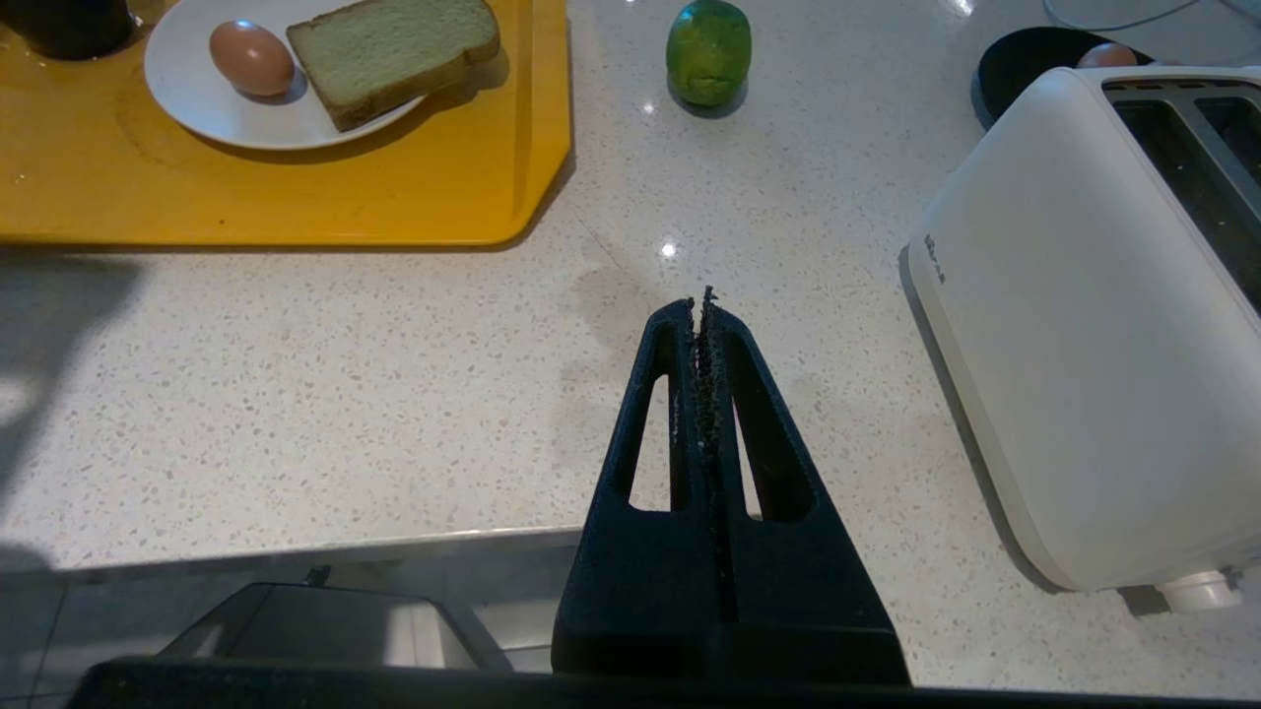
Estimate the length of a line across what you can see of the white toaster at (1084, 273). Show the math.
Physical span ≈ 23.9 cm
Edge pixels: (1084, 70), (1084, 589)
Span in pixels = 589 - 70 = 519 px
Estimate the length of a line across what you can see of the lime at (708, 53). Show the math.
Physical span ≈ 6.0 cm
Edge pixels: (666, 53), (751, 53)
Span in pixels = 751 - 666 = 85 px
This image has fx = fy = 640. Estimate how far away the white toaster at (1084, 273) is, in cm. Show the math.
Distance = focal length * physical span / span in pixels = 640 * 23.9 / 519 = 29.5 cm
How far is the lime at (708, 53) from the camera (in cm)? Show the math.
Distance = focal length * physical span / span in pixels = 640 * 6.0 / 85 = 45.2 cm
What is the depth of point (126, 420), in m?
0.326
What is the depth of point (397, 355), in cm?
35.9
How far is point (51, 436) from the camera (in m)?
0.318
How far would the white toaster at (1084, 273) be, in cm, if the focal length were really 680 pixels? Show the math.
Distance = focal length * physical span / span in pixels = 680 * 23.9 / 519 = 31.3 cm
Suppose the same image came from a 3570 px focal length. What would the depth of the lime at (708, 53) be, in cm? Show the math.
Distance = focal length * physical span / span in pixels = 3570 * 6.0 / 85 = 252.0 cm
